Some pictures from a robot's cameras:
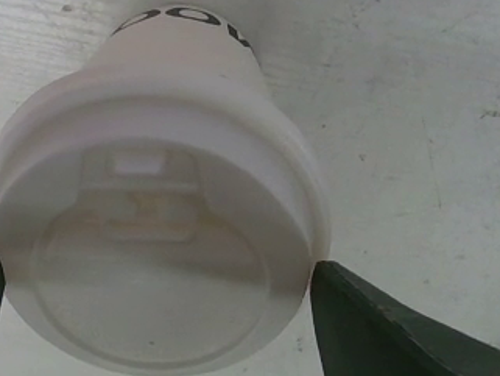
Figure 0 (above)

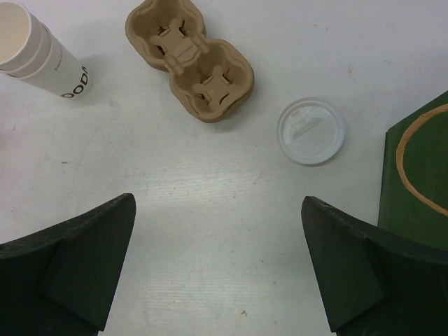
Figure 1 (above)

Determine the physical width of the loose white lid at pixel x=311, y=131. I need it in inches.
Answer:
3.7 inches, roughly.
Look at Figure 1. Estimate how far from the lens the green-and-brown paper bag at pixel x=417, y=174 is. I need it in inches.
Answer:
Maybe 10.7 inches.
